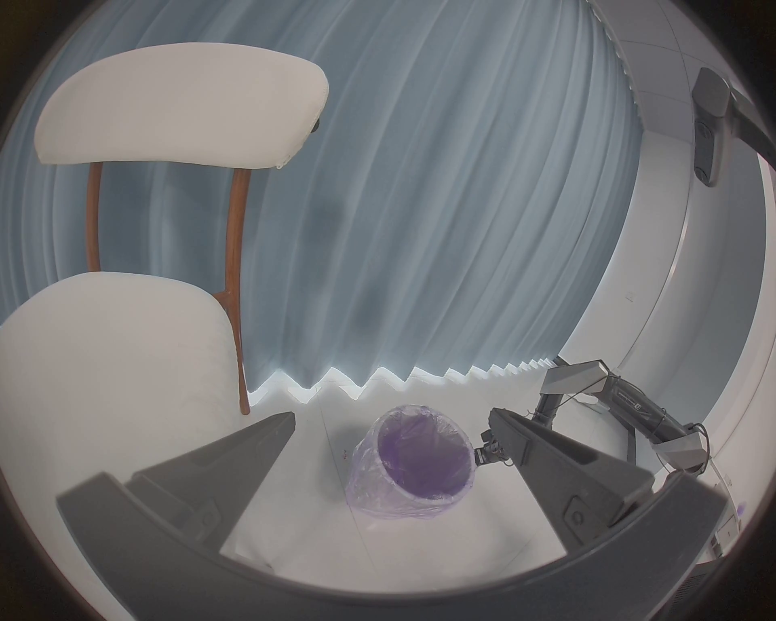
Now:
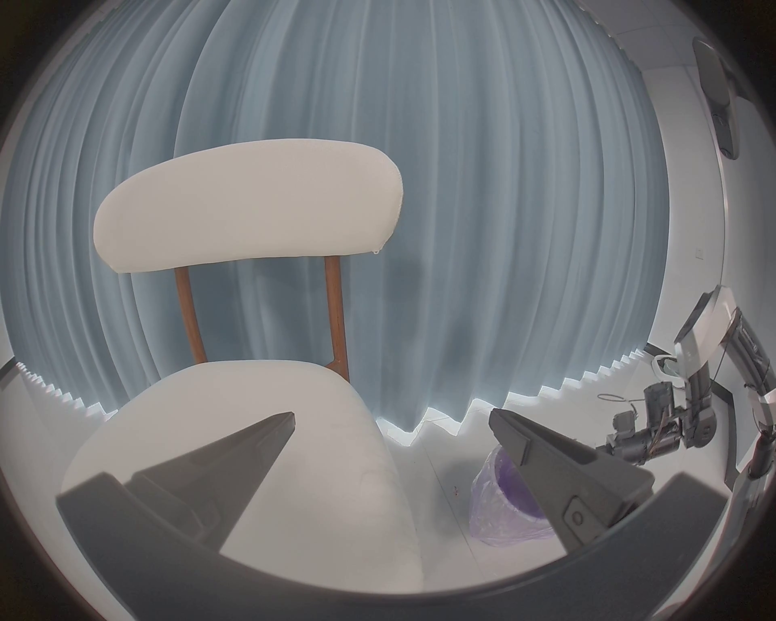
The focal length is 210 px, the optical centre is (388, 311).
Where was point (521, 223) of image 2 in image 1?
[464, 204]
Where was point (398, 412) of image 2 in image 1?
[297, 365]
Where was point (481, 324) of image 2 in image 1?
[396, 291]
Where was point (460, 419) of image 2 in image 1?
[361, 384]
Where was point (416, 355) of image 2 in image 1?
[320, 307]
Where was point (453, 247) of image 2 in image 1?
[386, 205]
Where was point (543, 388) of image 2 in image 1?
[450, 371]
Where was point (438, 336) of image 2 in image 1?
[350, 294]
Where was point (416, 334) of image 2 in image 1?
[324, 284]
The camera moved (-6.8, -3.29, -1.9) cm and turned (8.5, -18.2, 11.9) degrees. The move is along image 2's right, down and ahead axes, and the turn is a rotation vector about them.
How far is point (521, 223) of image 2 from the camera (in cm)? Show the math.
Same point in image 1: (464, 204)
Lens distortion: too large to triangulate
Depth ≈ 56.9 cm
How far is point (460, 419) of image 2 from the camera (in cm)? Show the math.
Same point in image 1: (361, 384)
Lens distortion: too large to triangulate
Depth ≈ 69.4 cm
